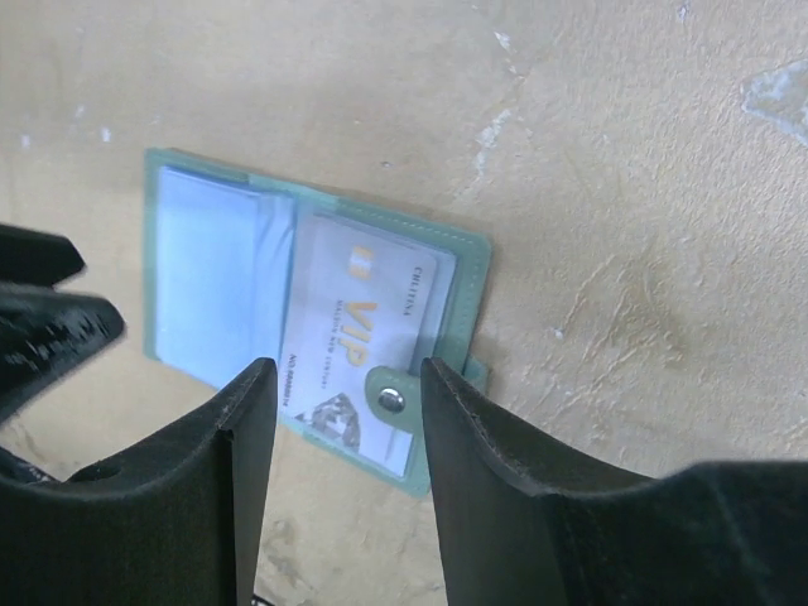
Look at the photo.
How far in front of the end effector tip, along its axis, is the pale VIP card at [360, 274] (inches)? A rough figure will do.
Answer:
2 inches
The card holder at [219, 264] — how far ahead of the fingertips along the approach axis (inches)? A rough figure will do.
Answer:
3 inches
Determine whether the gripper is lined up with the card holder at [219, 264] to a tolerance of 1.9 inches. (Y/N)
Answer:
N
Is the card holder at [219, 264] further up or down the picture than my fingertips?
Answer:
up
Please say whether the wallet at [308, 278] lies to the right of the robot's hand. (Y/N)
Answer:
N
